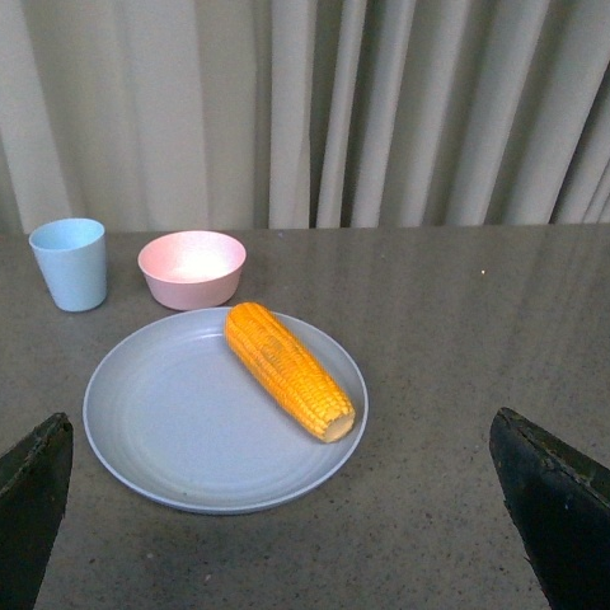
> In gripper-forward terms, how far away is the corn from the tips?
approx. 10.5 inches
